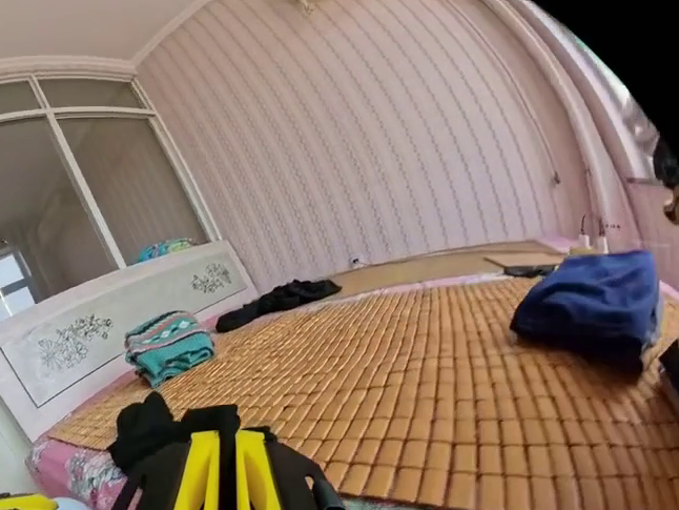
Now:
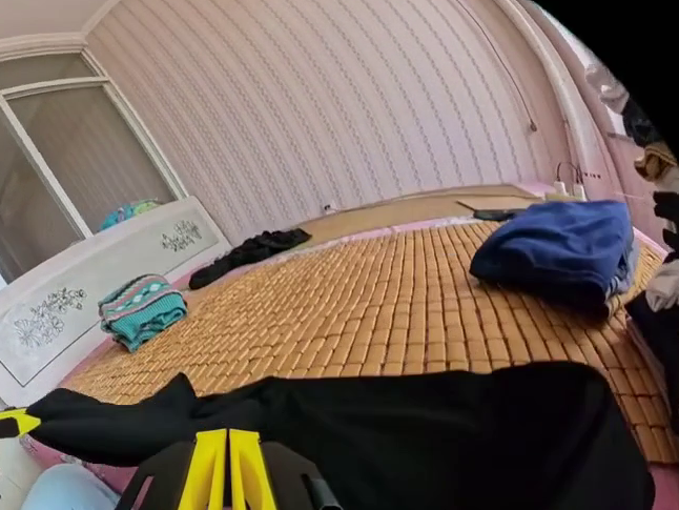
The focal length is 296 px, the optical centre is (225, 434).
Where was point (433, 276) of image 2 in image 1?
[472, 331]
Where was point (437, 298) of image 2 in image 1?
[480, 353]
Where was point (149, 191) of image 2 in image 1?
[185, 232]
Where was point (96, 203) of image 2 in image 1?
[132, 238]
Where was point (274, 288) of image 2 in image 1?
[307, 336]
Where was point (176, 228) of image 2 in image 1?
[207, 270]
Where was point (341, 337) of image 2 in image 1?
[384, 389]
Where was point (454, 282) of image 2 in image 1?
[494, 338]
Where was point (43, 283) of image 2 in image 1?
[72, 307]
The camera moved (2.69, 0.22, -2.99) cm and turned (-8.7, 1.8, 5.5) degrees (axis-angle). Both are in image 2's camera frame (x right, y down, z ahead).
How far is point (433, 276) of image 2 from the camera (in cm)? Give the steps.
Match in image 1: (472, 331)
Lens distortion: too large to triangulate
Depth: about 37.3 cm
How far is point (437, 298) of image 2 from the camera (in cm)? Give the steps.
Match in image 1: (480, 353)
Lens distortion: too large to triangulate
Depth: about 32.1 cm
